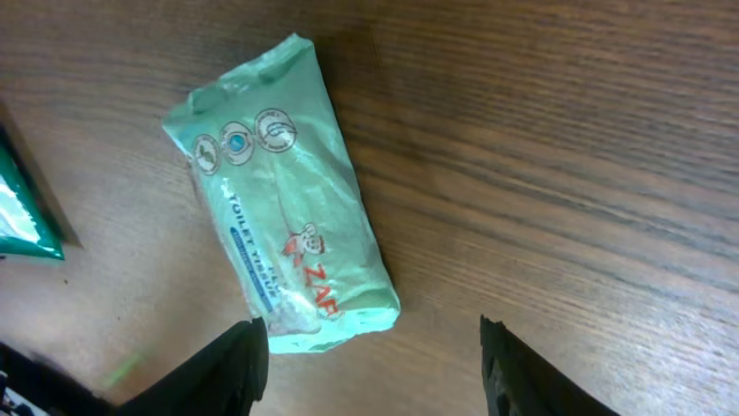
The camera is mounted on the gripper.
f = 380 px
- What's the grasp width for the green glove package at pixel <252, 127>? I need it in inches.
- 2.2 in
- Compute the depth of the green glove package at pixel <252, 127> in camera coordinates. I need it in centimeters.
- 12.2 cm
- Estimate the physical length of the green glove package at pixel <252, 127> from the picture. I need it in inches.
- 4.3 in
